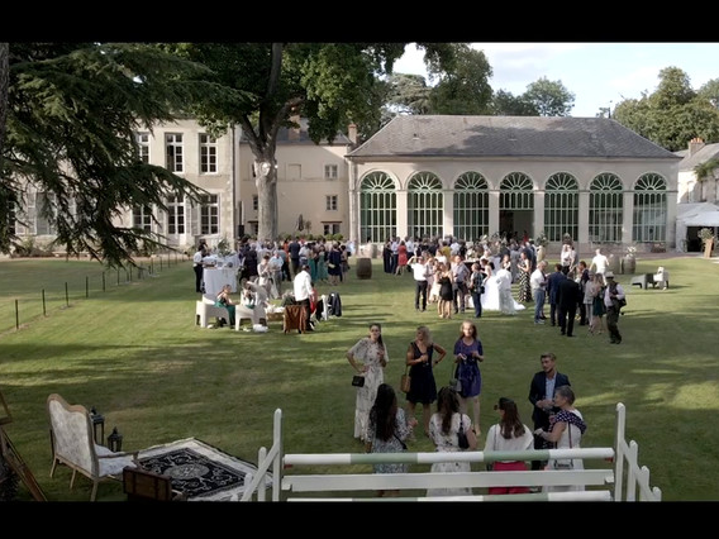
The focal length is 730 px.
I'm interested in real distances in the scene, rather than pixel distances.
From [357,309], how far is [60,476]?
11655 millimetres

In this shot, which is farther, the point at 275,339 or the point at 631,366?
the point at 275,339

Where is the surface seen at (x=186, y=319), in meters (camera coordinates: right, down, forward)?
(-4.07, 1.19, 17.74)

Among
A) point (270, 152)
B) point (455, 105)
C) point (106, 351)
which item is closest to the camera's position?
point (106, 351)

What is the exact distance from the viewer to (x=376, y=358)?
8.58 metres

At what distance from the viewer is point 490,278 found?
19060 millimetres

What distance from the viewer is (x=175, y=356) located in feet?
44.5

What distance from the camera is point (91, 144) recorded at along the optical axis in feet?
42.0

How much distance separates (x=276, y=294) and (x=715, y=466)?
1520 centimetres

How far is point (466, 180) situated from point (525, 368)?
28393 mm

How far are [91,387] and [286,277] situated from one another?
1502 cm

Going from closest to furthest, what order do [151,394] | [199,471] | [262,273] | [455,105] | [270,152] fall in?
[199,471], [151,394], [262,273], [270,152], [455,105]

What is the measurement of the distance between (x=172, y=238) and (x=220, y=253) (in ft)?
59.2

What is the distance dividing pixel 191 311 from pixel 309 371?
25.3 ft

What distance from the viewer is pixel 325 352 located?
13.6 meters

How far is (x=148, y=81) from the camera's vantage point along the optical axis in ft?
42.7

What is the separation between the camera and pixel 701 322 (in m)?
16.2

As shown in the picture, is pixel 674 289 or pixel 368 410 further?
pixel 674 289

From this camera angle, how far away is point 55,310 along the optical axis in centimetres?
1951

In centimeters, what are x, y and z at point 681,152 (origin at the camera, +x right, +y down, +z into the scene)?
(2665, -972, 5838)

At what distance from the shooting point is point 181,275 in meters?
29.3

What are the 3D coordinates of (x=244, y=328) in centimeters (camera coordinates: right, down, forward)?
(-249, 129, 1626)

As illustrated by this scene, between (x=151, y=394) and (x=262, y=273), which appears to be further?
(x=262, y=273)
